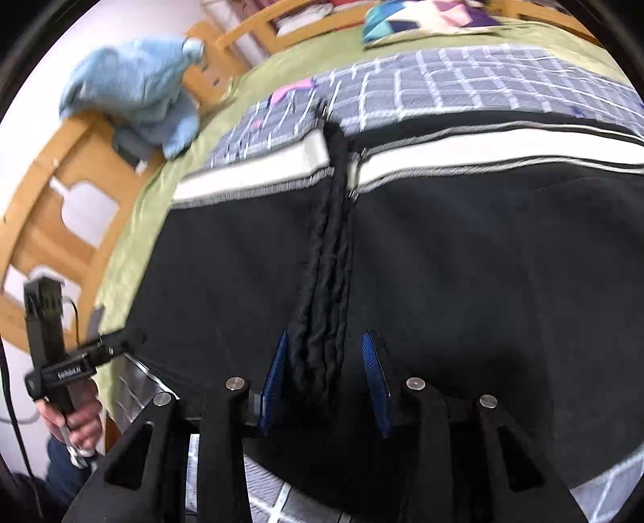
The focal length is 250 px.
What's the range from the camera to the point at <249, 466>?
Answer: The depth is 121 mm.
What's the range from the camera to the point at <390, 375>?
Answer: The depth is 82 mm.
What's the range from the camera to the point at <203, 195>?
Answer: The depth is 254 mm.
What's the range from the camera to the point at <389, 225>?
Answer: The depth is 147 mm.
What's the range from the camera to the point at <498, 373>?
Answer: The depth is 91 mm.
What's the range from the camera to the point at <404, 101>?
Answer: The depth is 207 mm.
